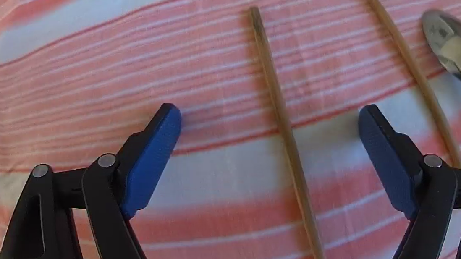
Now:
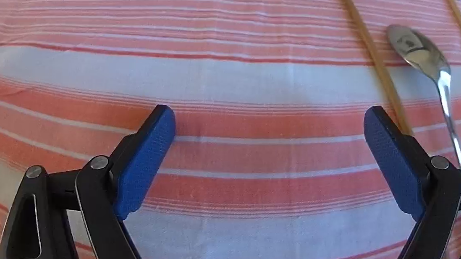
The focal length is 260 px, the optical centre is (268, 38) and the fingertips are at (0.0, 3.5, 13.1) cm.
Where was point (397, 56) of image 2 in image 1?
[436, 61]
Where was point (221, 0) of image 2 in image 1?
[214, 51]
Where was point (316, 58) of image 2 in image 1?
[354, 100]
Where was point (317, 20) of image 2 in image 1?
[343, 41]
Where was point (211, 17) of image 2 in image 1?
[212, 83]
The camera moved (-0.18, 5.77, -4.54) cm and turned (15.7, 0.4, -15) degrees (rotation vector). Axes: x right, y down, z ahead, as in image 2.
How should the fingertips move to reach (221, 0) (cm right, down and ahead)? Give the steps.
Same point in image 1: (214, 51)
Lens distortion: small
Corrected for the turn = (214, 51) rotated by (-15.7, -0.4, 15) degrees = (198, 109)
Parallax in y = 109 - 0 = 109 px
Pixels from centre = 109 - 38 = 71 px
Depth = (focal length * move down - pixels from centre * move ahead) / parallax = (260 * 5.77 - 71 * (-4.54)) / 109 = (1500.2 - (-322.34)) / 109 = 1822.54 / 109 = 16.7 cm
Right of the camera = (x - centre x) * depth / focal length = (221 - 268) * 16.7 / 260 = -3.0 cm
Down from the camera = (y - centre y) * depth / focal length = (0 - 38) * 16.7 / 260 = -2.4 cm
From the fingertips = (right, down, depth) - fingertips = (-3.0, -2.4, 16.7) - (0.0, 3.5, 13.1) = (-3.0, -5.9, 3.6) cm
Between the fingers? no
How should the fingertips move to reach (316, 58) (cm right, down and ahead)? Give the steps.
Same point in image 1: (354, 100)
Lens distortion: small
Corrected for the turn = (354, 100) rotated by (-15.7, -0.4, 15) degrees = (331, 206)
Parallax in y = 206 - 58 = 148 px
Pixels from centre = 206 - 38 = 168 px
Depth = (focal length * move down - pixels from centre * move ahead) / parallax = (260 * 5.77 - 168 * (-4.54)) / 148 = (1500.2 - (-762.72)) / 148 = 2262.92 / 148 = 15.3 cm
Right of the camera = (x - centre x) * depth / focal length = (316 - 268) * 15.3 / 260 = 2.8 cm
Down from the camera = (y - centre y) * depth / focal length = (58 - 38) * 15.3 / 260 = 1.2 cm
From the fingertips = (right, down, depth) - fingertips = (2.8, 1.2, 15.3) - (0.0, 3.5, 13.1) = (2.8, -2.3, 2.2) cm
Between the fingers? no
